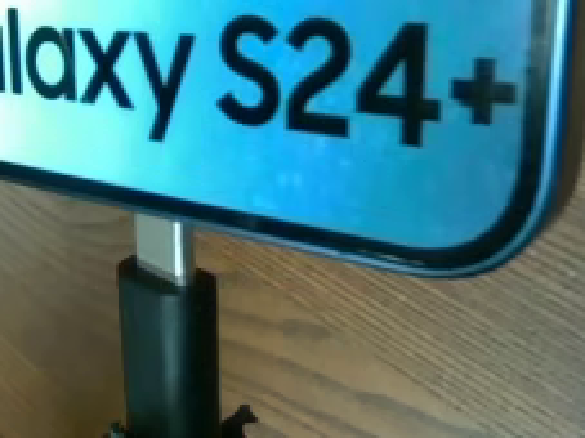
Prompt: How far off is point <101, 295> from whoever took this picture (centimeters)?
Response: 42.8 cm.

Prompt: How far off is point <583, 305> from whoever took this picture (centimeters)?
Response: 28.9 cm.

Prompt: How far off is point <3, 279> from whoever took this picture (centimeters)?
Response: 47.8 cm.

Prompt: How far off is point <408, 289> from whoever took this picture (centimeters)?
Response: 32.5 cm.

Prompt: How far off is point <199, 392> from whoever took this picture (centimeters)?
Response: 8.6 cm.

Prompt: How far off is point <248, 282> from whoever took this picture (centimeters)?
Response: 37.0 cm.

